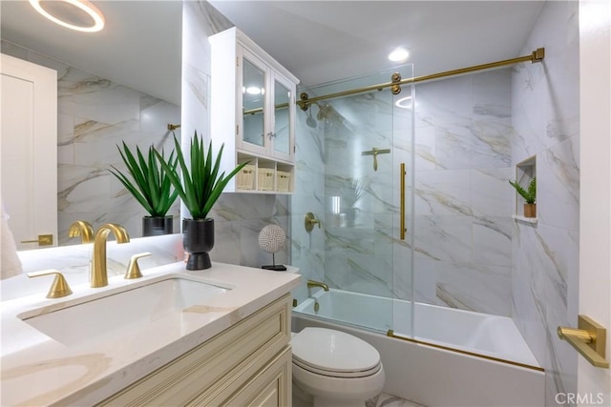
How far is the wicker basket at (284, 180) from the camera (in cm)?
172.6
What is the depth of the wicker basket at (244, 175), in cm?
141.1
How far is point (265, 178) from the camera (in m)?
1.556
